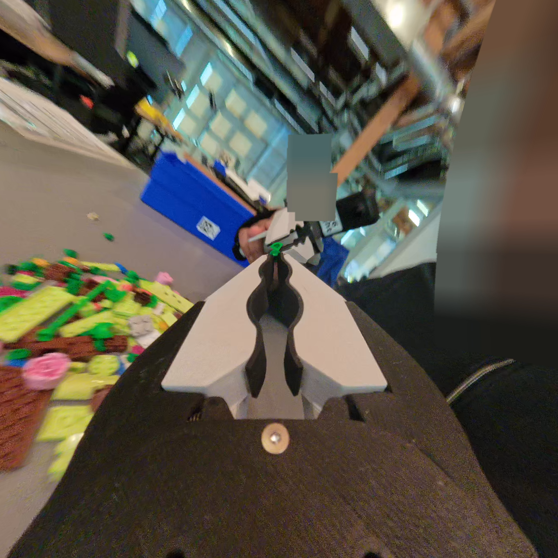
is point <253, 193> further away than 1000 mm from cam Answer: Yes.
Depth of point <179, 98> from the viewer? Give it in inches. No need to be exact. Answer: Roughly 125 in.
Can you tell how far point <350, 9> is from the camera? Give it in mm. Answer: 2102 mm or so.
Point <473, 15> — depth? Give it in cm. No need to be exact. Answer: Depth: 218 cm.
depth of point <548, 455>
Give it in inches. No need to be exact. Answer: Roughly 7 in.
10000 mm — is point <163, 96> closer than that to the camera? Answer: Yes.
